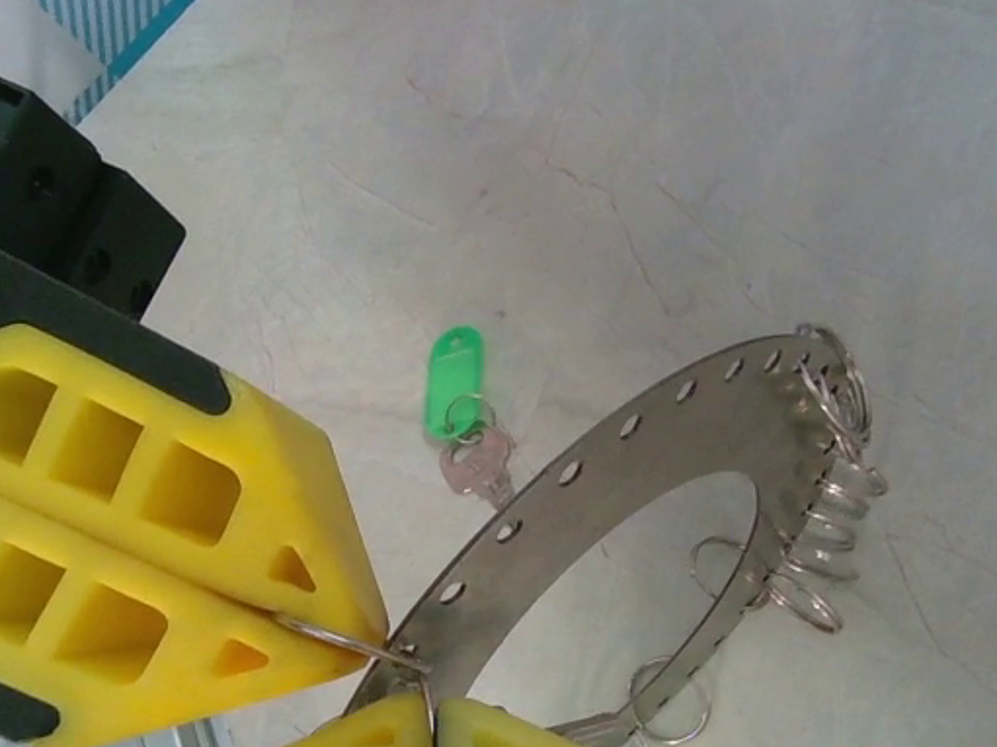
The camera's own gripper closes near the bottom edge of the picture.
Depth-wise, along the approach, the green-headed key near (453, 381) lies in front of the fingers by 19.7 cm.
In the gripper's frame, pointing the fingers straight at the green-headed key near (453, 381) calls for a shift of 0.8 cm to the right and 2.9 cm down.
